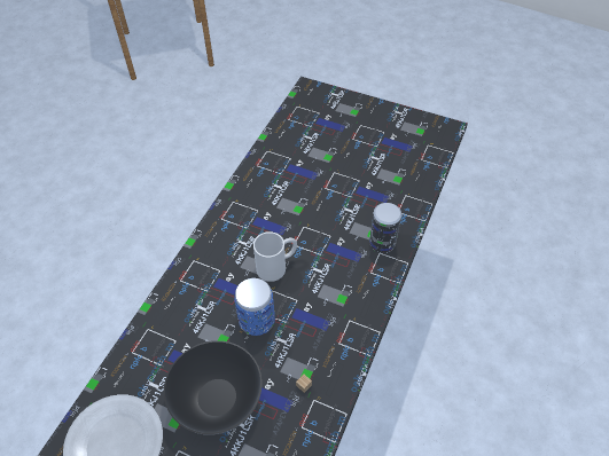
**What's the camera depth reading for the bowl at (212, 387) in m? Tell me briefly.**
1.24 metres, roughly.

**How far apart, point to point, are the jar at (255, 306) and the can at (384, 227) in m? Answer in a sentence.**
It comes to 0.36 metres.

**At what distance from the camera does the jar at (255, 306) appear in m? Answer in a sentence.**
I'd say 1.22 metres.

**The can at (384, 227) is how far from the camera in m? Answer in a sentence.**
That's 1.36 metres.

